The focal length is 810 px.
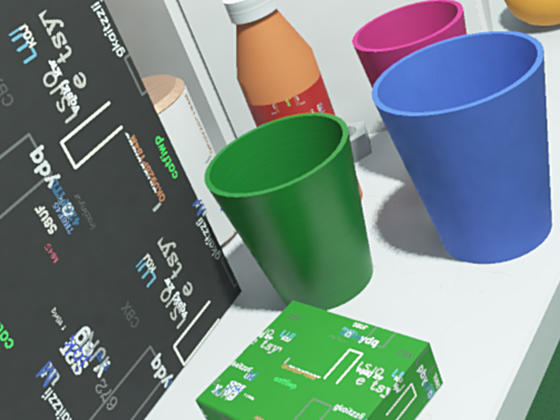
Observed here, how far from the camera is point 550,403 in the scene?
138.9 cm

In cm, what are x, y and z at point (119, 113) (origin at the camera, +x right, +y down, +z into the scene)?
(-8.1, -4.9, 40.4)

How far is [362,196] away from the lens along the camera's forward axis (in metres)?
0.529

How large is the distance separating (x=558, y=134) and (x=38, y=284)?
0.331m

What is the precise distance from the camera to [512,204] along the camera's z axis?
1.324 feet

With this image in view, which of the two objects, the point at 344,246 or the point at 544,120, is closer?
the point at 544,120

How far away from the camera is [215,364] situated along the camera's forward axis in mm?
438

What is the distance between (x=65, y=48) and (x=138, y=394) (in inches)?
7.03

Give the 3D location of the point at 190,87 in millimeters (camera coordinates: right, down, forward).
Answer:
(-67, -92, 607)

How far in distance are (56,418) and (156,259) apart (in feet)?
0.317

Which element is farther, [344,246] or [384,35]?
[384,35]

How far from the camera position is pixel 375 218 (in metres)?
0.503

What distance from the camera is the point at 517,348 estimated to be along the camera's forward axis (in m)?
0.373

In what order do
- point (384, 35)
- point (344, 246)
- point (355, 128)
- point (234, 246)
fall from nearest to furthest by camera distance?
point (344, 246) < point (384, 35) < point (234, 246) < point (355, 128)

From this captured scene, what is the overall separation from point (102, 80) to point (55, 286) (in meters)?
0.103

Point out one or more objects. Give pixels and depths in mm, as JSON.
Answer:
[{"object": "cup", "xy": [477, 144], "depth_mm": 379}, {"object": "box", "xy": [321, 393], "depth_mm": 353}]

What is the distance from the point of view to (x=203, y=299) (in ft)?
1.501

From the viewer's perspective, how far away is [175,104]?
1.612ft
